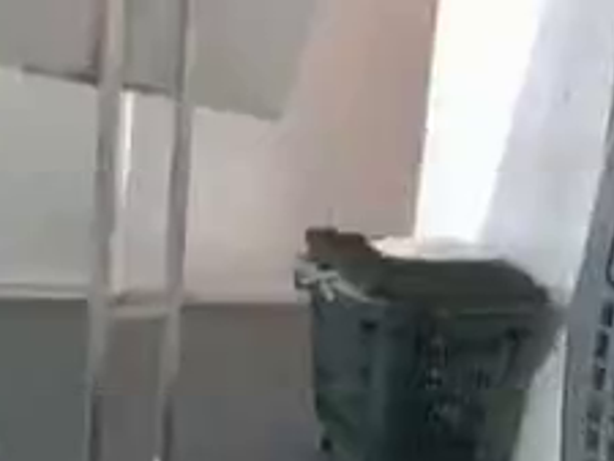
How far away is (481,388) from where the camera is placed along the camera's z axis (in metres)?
1.580

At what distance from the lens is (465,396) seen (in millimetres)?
1574

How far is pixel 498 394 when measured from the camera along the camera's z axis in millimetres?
1593

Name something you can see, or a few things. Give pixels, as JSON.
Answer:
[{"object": "metal stand", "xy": [124, 189]}]

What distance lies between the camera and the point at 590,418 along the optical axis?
29.9cm

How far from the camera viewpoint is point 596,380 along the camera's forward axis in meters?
0.298

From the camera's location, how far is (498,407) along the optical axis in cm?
159.9

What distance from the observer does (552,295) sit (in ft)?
5.042

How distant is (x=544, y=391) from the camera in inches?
61.34
